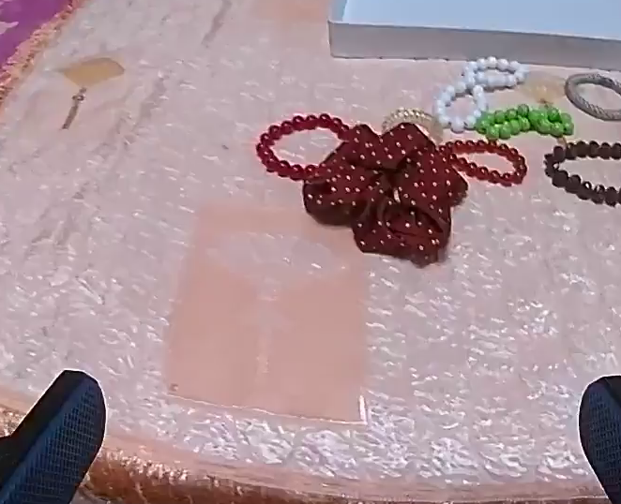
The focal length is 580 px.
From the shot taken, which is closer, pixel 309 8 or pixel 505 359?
pixel 505 359

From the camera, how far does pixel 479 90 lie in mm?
406

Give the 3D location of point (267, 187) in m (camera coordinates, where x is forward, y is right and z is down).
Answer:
(0.365, -0.027, -0.041)

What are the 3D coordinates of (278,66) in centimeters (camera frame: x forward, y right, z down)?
(46.4, -2.8, -15.4)

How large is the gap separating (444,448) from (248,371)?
100 mm

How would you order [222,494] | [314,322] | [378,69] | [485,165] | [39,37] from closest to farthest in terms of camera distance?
[222,494]
[314,322]
[485,165]
[378,69]
[39,37]

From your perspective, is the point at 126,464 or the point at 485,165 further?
the point at 485,165

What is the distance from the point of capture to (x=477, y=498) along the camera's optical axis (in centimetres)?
23.2

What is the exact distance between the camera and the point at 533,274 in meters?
0.30

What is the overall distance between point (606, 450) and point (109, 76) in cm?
49.7

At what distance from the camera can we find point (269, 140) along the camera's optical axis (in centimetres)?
39.2

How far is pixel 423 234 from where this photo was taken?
0.982ft

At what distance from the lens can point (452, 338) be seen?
27.8cm

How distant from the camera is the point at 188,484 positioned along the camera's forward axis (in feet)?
0.81

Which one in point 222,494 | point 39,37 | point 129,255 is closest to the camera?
point 222,494

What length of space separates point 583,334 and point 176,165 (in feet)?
0.91

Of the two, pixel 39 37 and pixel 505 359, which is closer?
pixel 505 359

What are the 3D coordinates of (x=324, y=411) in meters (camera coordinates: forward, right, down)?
(0.259, 0.006, 0.073)

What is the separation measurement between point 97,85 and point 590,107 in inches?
16.18

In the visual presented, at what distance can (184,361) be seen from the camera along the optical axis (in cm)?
28.3

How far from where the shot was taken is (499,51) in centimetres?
43.4

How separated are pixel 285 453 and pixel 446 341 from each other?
0.10 metres

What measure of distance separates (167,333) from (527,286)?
19.2 centimetres
